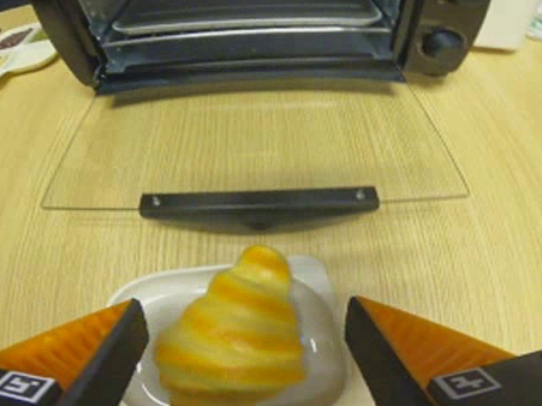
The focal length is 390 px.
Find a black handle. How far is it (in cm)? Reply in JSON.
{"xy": [257, 203], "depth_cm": 24.4}
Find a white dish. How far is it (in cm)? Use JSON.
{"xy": [9, 53], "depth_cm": 49.6}
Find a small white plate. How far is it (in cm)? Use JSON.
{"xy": [321, 351], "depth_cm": 21.7}
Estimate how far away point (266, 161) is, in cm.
32.6
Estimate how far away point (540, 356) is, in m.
0.078
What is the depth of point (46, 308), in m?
0.261
